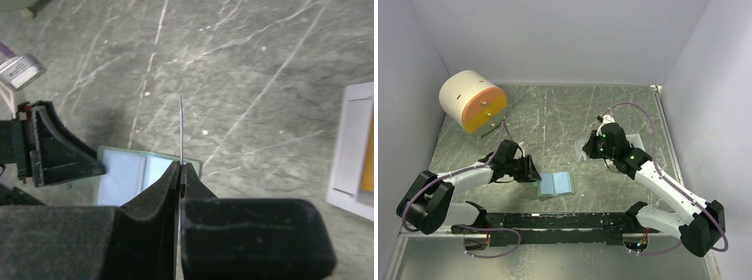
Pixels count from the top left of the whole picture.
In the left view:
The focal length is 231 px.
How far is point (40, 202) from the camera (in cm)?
44.5
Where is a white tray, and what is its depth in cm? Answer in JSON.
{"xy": [350, 146], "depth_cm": 21.9}
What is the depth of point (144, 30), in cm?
36.0
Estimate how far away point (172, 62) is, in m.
0.339
